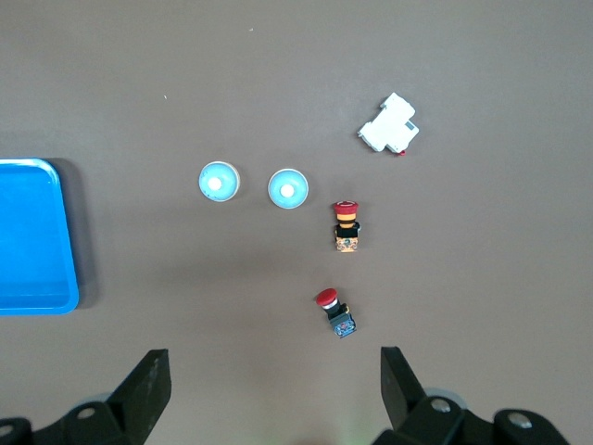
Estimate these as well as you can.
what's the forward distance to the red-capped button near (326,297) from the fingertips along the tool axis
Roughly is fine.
Close to 42 cm.

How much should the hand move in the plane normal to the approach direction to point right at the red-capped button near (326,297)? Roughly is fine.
It's 6 cm right and 11 cm down.

